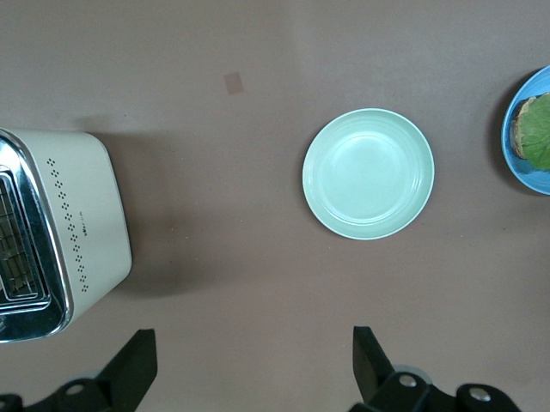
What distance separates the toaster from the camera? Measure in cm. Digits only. 38.1
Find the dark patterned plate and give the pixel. Not visible.
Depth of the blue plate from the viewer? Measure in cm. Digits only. 50.7
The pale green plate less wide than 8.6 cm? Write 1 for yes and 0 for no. 0
